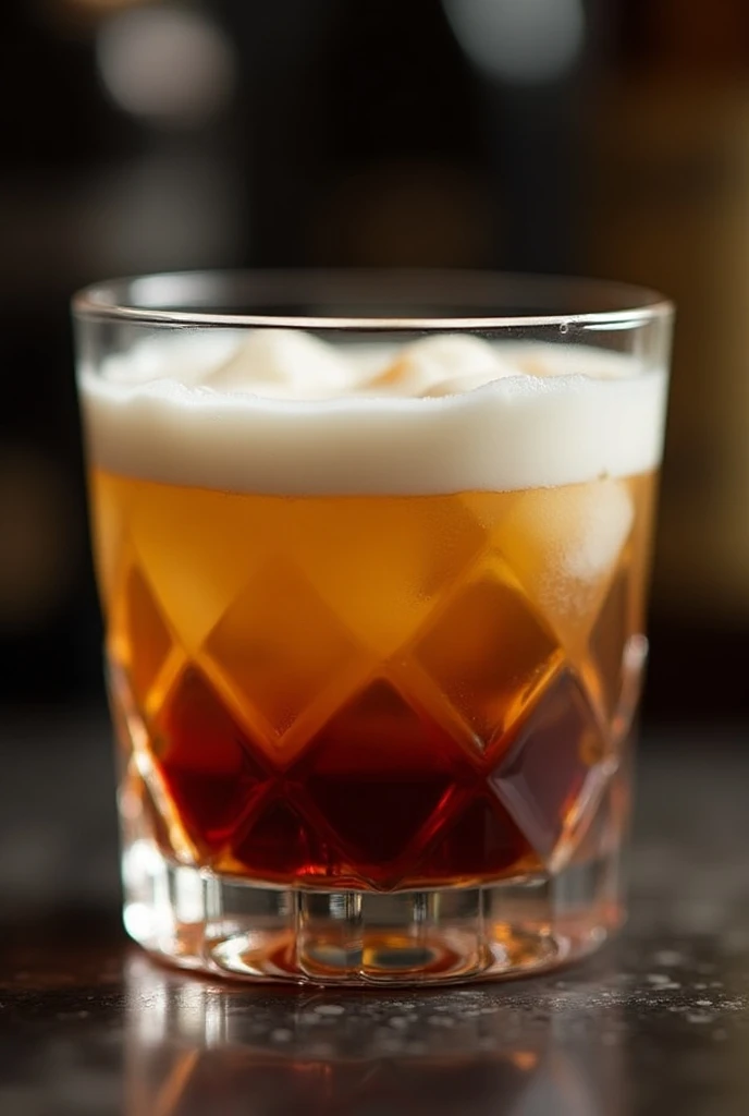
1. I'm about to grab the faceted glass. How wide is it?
0.074 m
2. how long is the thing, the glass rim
0.091 m
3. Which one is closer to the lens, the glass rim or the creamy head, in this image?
The creamy head
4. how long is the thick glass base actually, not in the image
0.068 m
